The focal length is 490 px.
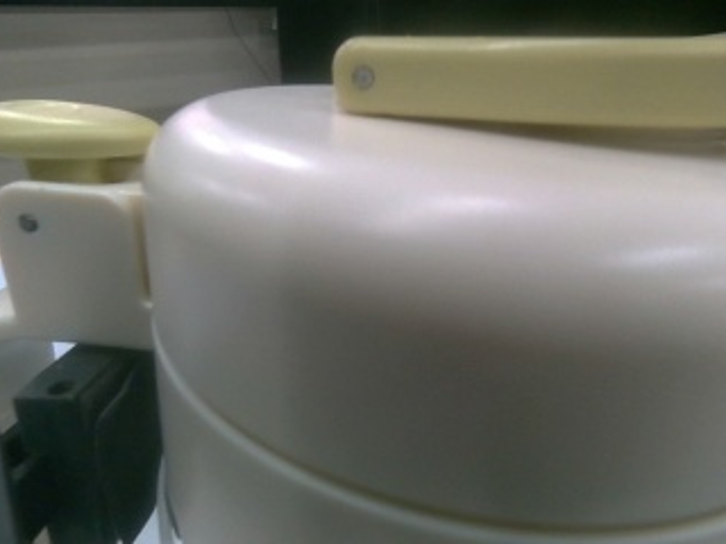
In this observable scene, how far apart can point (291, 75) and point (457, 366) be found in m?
1.49

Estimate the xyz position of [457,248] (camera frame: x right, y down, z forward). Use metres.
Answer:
(0.007, -0.002, 0.039)

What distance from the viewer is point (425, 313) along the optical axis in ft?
0.13

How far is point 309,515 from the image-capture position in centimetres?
5.0

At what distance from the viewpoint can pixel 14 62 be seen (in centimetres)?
109.9

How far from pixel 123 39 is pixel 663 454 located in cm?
144.8

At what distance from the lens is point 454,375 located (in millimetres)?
41

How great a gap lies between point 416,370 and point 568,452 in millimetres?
15

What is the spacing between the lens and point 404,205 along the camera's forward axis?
0.04 m

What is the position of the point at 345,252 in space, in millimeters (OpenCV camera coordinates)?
(-1, -2, 40)

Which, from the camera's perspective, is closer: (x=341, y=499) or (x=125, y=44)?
(x=341, y=499)

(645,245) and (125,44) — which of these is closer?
(645,245)

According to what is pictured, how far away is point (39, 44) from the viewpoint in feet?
3.65

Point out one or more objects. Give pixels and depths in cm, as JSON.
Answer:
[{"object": "cream lid", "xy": [486, 307], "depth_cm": 3.8}]

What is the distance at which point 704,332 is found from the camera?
0.122ft

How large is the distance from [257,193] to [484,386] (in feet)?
0.09

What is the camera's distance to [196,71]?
4.489 feet
